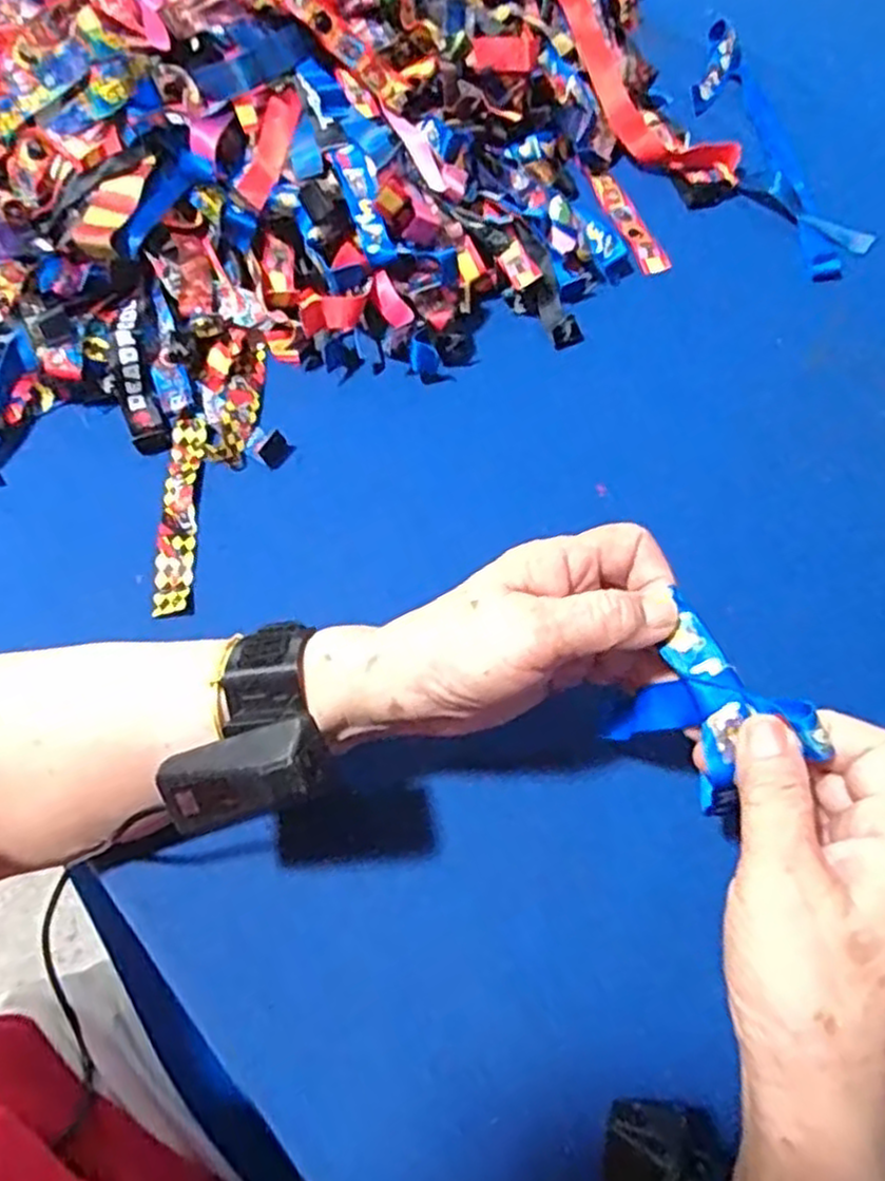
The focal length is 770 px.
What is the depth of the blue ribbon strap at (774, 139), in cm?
60.2
